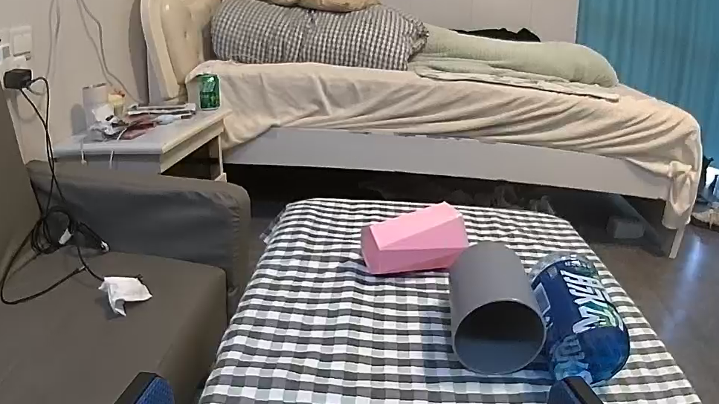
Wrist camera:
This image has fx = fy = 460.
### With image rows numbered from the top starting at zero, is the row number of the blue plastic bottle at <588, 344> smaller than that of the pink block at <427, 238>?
no

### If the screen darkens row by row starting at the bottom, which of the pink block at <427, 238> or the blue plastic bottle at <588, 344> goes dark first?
the blue plastic bottle

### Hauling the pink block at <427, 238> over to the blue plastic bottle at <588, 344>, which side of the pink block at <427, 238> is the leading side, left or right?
right

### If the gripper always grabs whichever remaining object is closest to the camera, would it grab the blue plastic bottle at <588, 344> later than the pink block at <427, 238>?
no

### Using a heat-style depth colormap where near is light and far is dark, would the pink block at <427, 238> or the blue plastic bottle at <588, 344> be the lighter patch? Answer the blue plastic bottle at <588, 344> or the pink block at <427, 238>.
the blue plastic bottle

